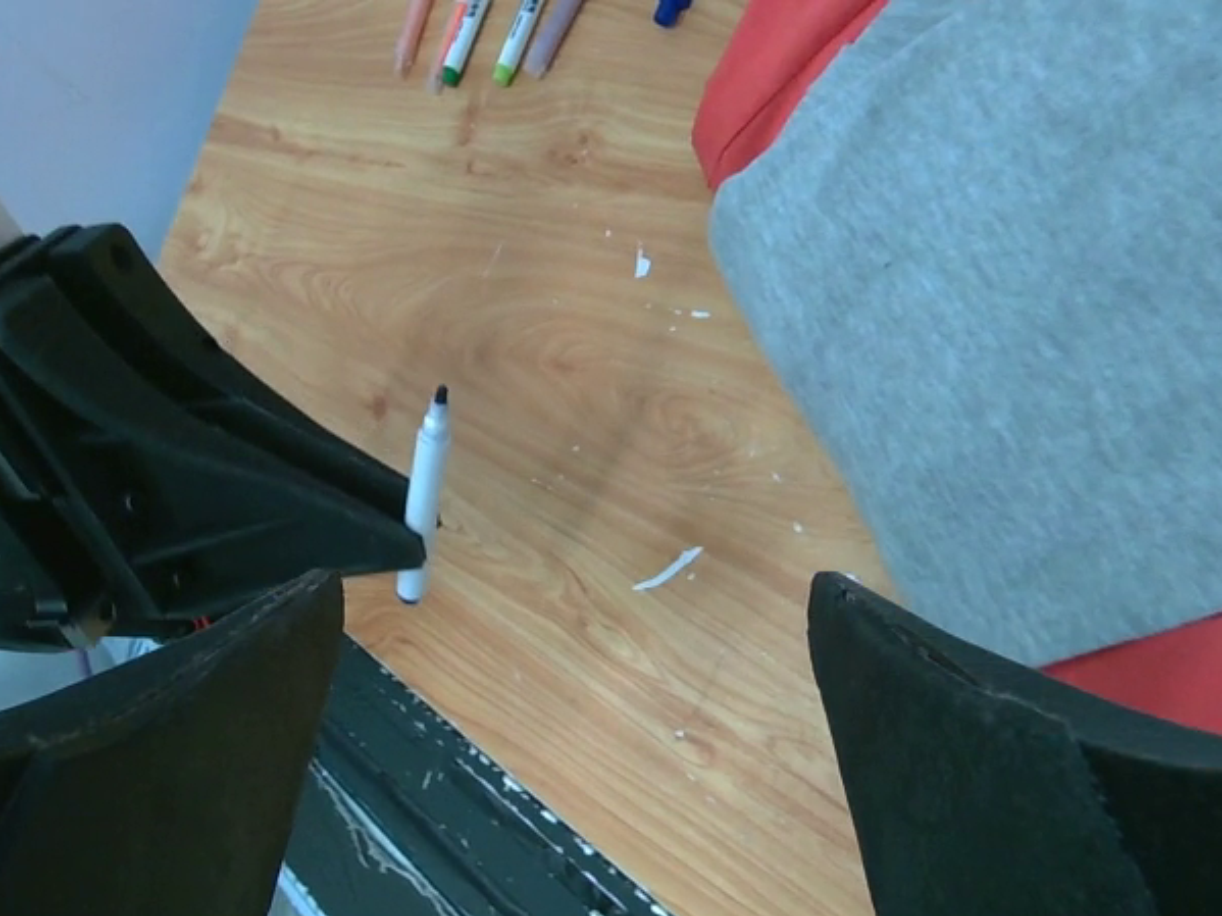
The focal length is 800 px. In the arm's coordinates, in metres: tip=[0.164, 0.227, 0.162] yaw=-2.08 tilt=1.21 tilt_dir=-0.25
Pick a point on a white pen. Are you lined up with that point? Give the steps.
White pen: pixel (433, 437)
Going straight down, the gripper lands at: (819, 640)
Gap right in the picture: about -0.056 m
Gap up in the picture: about 0.047 m
Picture right, in the arm's axes = (cos(yaw), sin(yaw)) = (cos(-2.08), sin(-2.08)) = (-0.487, -0.873)
Picture up, in the arm's axes = (-sin(yaw), cos(yaw)) = (0.873, -0.487)
Move = gap right * picture right + gap up * picture up = -0.056 * (-0.487, -0.873) + 0.047 * (0.873, -0.487) = (0.068, 0.026) m
New position = tip + move = (0.164, 0.227) + (0.068, 0.026) = (0.232, 0.253) m
Distance to move = sqrt(0.068^2 + 0.026^2) = 0.073 m
Lined up (within 0.02 m)? 0.073 >= 0.02, so no
